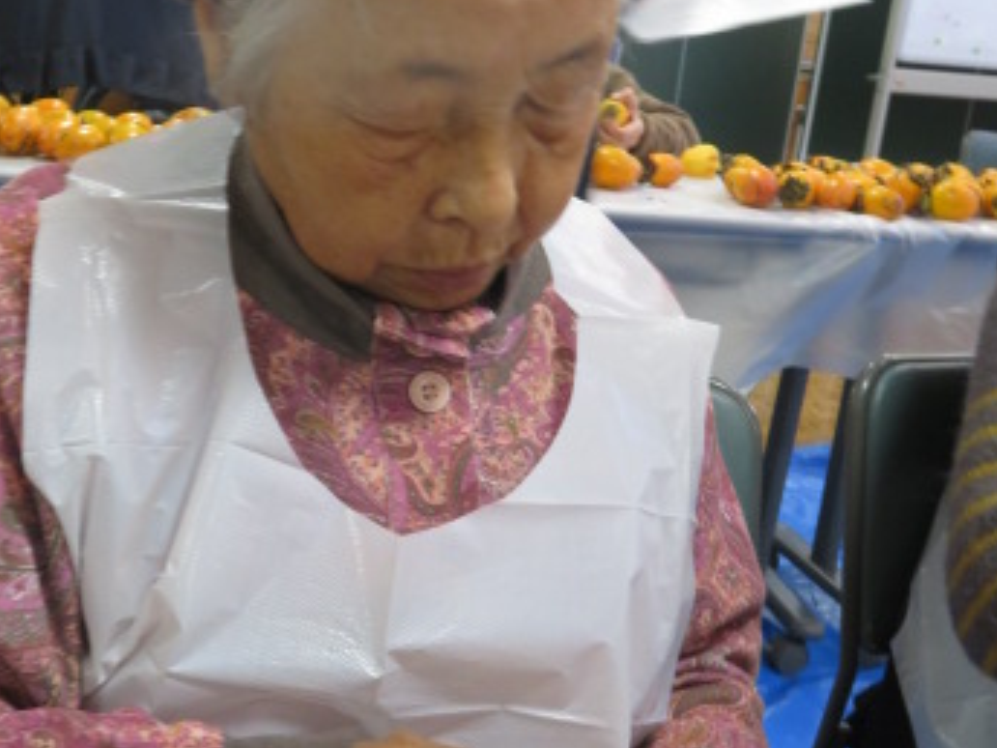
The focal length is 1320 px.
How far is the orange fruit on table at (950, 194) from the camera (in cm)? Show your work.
Edges: (954, 166), (953, 222)
Real size: about 13.8 cm
Apparent size = sqrt((954 - 953)^2 + (222 - 166)^2) = 56 px
Distance from the camera = focal length * real size / apparent size = 1320 * 13.8 / 56 = 325.3 cm
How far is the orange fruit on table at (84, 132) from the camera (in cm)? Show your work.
Edges: (52, 147), (111, 122)
Real size: about 13.7 cm
Apparent size = sqrt((111 - 52)^2 + (147 - 122)^2) = 64 px
Distance from the camera = focal length * real size / apparent size = 1320 * 13.7 / 64 = 282.6 cm
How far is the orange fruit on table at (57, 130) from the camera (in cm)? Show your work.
Edges: (60, 100), (55, 161)
Real size: about 13.3 cm
Apparent size = sqrt((60 - 55)^2 + (161 - 100)^2) = 61 px
Distance from the camera = focal length * real size / apparent size = 1320 * 13.3 / 61 = 287.8 cm
